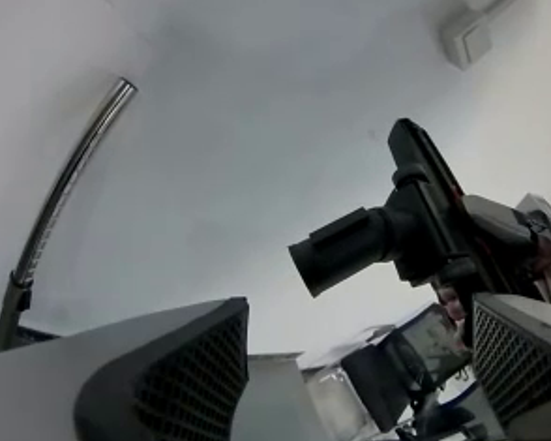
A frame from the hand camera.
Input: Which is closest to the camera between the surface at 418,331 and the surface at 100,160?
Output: Between the surface at 418,331 and the surface at 100,160, the one more in the foreground is the surface at 100,160.
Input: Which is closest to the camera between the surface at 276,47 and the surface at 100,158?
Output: Between the surface at 276,47 and the surface at 100,158, the one more in the foreground is the surface at 276,47.
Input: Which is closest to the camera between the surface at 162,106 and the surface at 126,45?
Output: Between the surface at 162,106 and the surface at 126,45, the one more in the foreground is the surface at 126,45.
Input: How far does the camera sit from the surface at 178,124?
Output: The surface at 178,124 is at a depth of 43.1 cm.
